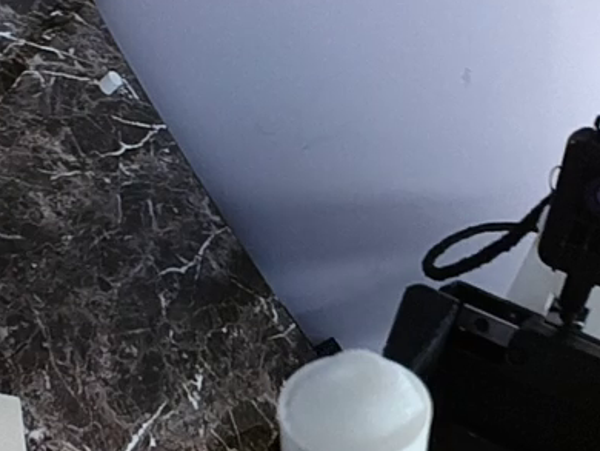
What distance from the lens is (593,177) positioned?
0.148 metres

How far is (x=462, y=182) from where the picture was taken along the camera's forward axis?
718mm

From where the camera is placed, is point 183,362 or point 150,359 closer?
point 150,359

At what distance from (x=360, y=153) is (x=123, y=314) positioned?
0.417 meters

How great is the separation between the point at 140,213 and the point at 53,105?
161mm

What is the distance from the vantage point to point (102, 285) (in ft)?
1.565

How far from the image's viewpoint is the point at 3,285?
378 mm

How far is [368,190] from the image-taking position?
29.91 inches

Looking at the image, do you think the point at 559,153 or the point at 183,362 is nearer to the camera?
the point at 183,362

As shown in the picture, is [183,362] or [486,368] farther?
[183,362]

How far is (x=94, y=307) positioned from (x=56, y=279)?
0.044 m

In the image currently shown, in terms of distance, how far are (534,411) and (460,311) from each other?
4.9cm

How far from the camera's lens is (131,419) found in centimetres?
41.6

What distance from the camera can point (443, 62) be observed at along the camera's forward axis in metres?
0.691

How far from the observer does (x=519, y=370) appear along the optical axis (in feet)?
0.573

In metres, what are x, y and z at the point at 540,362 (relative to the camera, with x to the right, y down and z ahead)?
(0.085, 0.050, 0.170)

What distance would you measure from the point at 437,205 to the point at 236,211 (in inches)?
12.18

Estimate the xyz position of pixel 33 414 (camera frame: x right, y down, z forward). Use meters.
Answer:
(-0.197, 0.139, 0.338)

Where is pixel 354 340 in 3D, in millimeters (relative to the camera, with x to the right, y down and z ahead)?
(84, 181, 815)

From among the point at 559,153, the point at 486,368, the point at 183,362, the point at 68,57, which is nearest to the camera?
the point at 486,368

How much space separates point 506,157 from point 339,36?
295 mm

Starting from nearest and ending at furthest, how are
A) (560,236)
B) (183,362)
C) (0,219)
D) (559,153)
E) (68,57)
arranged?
(560,236), (0,219), (183,362), (68,57), (559,153)

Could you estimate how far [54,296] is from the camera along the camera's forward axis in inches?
16.51
